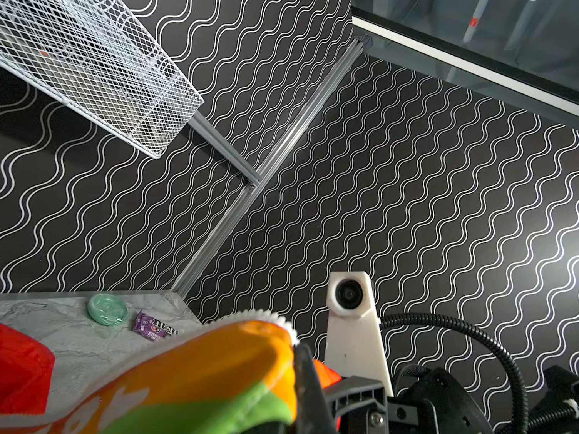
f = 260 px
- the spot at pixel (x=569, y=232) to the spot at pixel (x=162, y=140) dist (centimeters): 80.4
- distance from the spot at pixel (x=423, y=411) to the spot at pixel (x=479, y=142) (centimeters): 68.0
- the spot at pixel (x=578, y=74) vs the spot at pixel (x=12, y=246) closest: spot at pixel (x=12, y=246)
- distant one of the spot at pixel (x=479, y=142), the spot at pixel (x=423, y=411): spot at pixel (x=479, y=142)
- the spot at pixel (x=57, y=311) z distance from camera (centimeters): 44.6
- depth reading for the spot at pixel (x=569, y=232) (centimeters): 53.6
